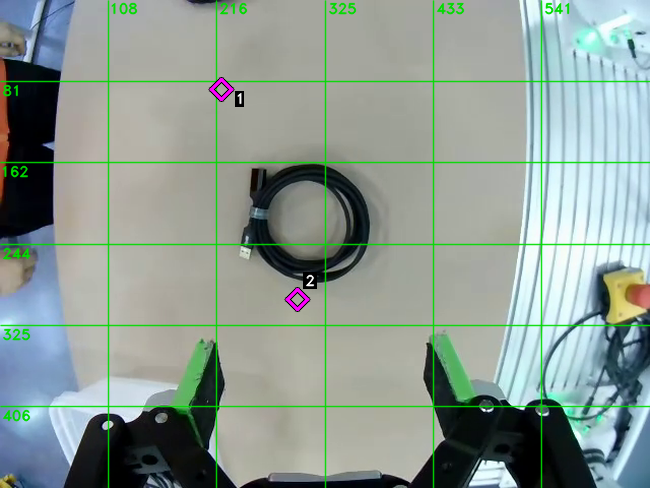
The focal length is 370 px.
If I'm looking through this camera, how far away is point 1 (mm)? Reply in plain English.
The depth at point 1 is 369 mm.

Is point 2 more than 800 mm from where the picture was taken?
No.

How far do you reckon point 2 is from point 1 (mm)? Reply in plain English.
In the real scene, point 2 and point 1 are separated by 247 mm, point to point.

